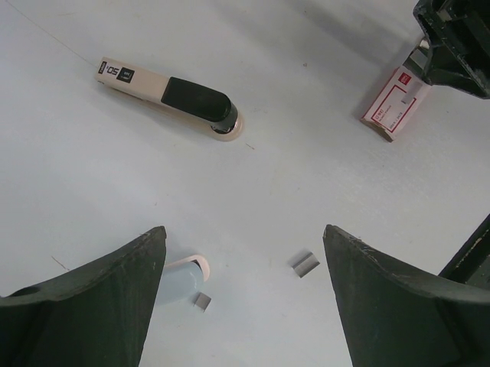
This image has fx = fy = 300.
1. How much length does the red-and-white box at pixel (406, 91) have? I need it in metres. Leave out the unit.
0.065
2. Before the grasp: does the red-and-white box at pixel (406, 91) fit within a 0.07 m grip aperture? (yes/no)
Yes
3. Give the depth of the red-and-white box at pixel (406, 91) relative to the camera. I need it in metres. Leave out the unit.
0.289
